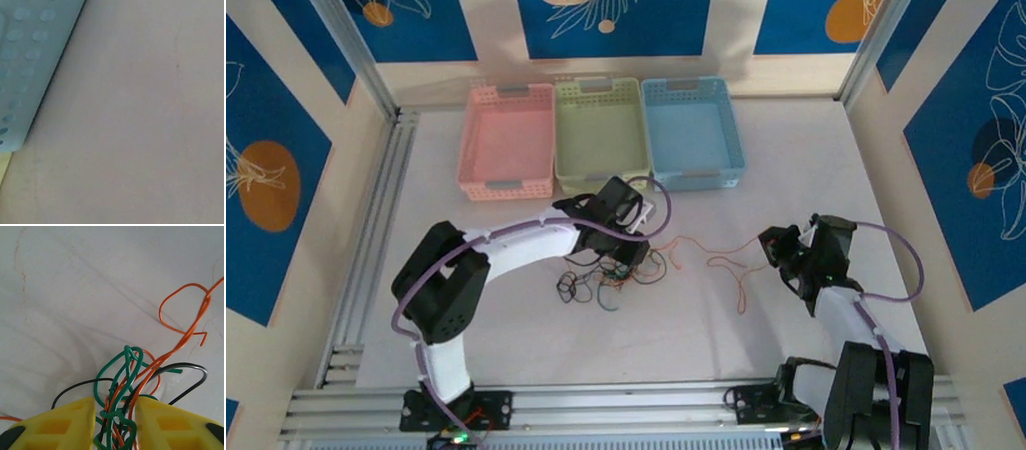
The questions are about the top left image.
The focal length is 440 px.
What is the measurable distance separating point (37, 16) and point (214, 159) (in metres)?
0.129

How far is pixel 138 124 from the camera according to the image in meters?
0.223

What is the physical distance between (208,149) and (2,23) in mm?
129

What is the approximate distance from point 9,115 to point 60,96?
39 millimetres

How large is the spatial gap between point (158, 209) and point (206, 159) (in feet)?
0.143

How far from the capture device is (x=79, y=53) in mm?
270

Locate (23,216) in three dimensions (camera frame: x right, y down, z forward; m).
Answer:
(-0.072, 0.085, 0.361)

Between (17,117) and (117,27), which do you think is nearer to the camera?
(117,27)

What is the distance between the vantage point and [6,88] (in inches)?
11.02

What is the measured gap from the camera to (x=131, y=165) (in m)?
0.230

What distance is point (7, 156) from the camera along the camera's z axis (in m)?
0.369

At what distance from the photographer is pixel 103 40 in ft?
0.811

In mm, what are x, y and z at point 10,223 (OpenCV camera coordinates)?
(-88, 97, 387)

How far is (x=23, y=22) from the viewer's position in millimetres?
244

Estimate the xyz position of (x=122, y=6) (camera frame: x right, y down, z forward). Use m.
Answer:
(0.006, -0.055, 0.231)

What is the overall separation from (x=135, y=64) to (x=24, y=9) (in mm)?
68

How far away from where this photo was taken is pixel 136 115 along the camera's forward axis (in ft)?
0.734

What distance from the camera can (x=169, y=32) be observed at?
7.86 inches
